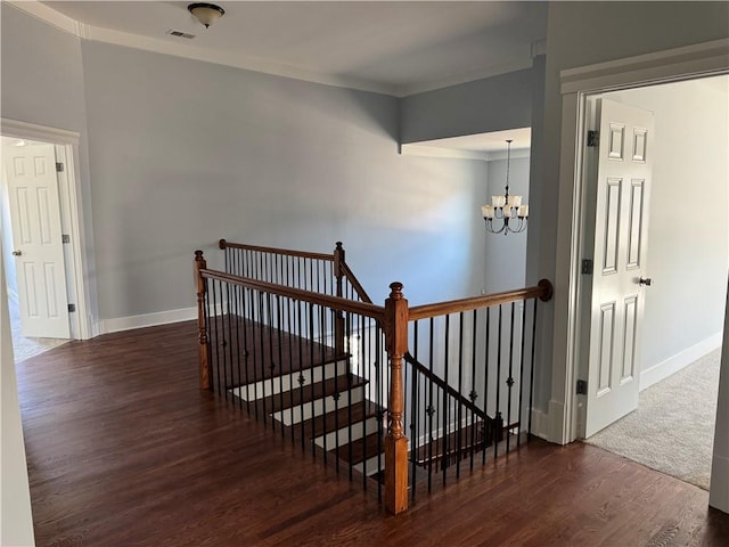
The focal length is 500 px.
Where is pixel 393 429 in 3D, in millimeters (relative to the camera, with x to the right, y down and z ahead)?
(134, 717, 2311)

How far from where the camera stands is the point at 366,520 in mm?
2242

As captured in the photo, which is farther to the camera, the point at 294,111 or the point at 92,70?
the point at 294,111

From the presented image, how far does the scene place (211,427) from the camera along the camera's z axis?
314 centimetres

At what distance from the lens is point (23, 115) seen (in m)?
4.15

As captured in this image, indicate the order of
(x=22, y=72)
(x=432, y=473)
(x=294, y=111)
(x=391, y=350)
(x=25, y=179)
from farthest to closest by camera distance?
(x=294, y=111) → (x=25, y=179) → (x=22, y=72) → (x=432, y=473) → (x=391, y=350)

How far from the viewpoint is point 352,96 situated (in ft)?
21.5

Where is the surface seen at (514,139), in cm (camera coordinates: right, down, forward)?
(196, -175, 655)

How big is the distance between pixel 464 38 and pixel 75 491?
4.72 m

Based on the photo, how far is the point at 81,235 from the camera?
188 inches

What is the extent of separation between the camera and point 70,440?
2949 millimetres

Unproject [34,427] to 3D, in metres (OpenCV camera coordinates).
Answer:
(-2.04, 0.95, 3.10)

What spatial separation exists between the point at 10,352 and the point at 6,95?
3769 mm

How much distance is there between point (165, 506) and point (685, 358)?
4333 millimetres

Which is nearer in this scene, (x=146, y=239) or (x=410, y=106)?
(x=146, y=239)

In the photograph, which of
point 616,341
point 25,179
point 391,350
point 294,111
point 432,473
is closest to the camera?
point 391,350

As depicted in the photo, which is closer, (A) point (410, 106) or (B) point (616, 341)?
(B) point (616, 341)

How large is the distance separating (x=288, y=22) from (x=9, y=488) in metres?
4.22

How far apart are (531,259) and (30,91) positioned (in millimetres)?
4813

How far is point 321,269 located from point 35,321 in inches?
125

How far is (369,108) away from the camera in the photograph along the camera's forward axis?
22.1ft

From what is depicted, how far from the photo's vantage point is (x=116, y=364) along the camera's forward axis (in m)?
4.25

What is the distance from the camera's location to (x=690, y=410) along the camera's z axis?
3.52 metres
